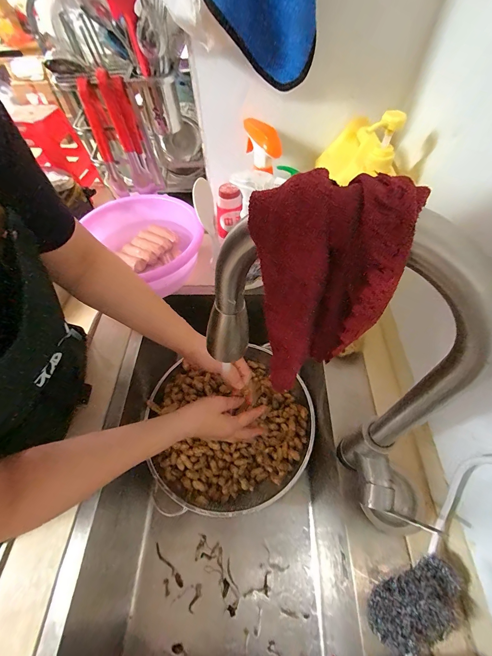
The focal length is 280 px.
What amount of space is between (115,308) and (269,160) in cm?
34.8

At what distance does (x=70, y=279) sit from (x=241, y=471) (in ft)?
1.500

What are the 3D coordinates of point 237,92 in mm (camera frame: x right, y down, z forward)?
(-15, -400, 475)

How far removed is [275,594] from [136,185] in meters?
0.860

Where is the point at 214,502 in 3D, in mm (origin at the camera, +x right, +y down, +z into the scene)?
(-61, 335, 537)

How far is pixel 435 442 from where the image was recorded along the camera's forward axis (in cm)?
37.4

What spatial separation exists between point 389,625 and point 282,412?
339mm

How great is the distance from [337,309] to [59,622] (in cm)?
48.6

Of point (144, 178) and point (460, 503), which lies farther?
point (144, 178)

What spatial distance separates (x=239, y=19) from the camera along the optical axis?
310 mm

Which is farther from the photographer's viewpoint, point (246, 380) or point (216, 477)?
point (216, 477)

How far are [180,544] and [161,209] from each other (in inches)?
27.38

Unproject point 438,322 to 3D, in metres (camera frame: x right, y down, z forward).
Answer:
(0.327, -0.009, 0.475)

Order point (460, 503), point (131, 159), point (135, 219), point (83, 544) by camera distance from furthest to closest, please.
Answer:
point (135, 219)
point (131, 159)
point (83, 544)
point (460, 503)

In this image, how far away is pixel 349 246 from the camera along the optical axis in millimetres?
139

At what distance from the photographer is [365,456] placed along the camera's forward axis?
1.175ft

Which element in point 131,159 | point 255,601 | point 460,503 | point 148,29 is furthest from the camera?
point 131,159

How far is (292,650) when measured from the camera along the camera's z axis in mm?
450

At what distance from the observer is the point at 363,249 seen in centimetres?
13.6

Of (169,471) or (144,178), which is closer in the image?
(169,471)

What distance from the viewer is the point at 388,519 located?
35.8cm

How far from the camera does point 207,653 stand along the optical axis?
0.456 metres

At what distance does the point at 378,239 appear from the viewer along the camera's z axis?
0.431 ft
